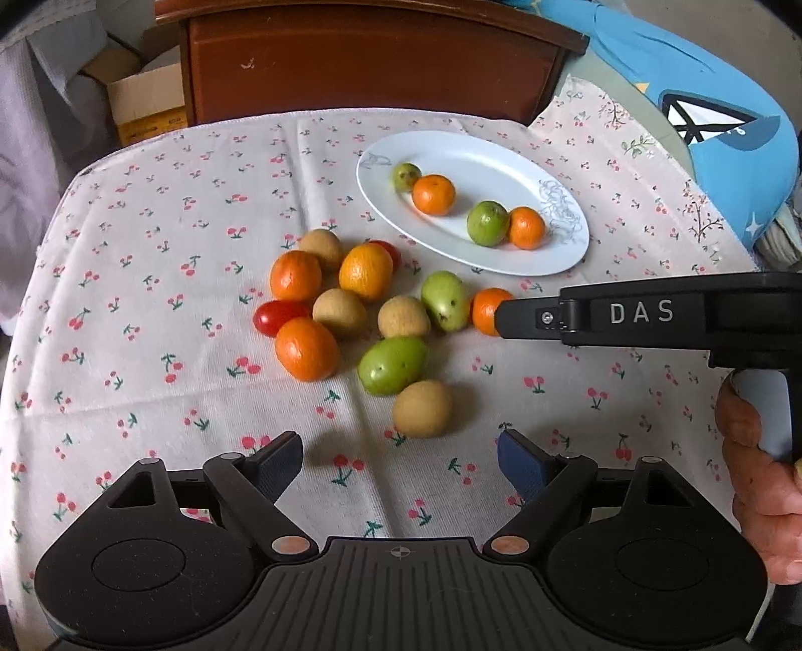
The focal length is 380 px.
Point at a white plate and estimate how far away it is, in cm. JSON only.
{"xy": [482, 170], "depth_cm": 32.7}
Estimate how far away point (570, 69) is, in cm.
35.7
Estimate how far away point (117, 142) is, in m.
0.372
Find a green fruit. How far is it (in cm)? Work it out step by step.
Location: (391, 364)
Edge pixels: (362, 385), (423, 342)
Span in the image = √((423 − 362)² + (385 − 342)²) = 75 px
Real span ≈ 3.6 cm
Distance = focal length × real span ÷ span in the image = 380 × 3.6 ÷ 75 = 18.2 cm
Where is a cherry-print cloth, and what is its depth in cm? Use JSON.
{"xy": [138, 353], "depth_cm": 17.2}
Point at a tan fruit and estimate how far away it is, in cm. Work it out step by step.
Location: (402, 317)
Edge pixels: (378, 317), (428, 316)
Span in the image = √((428 − 378)² + (317 − 316)²) = 50 px
Real span ≈ 2.6 cm
Distance = focal length × real span ÷ span in the image = 380 × 2.6 ÷ 50 = 19.8 cm
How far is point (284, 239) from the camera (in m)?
0.237
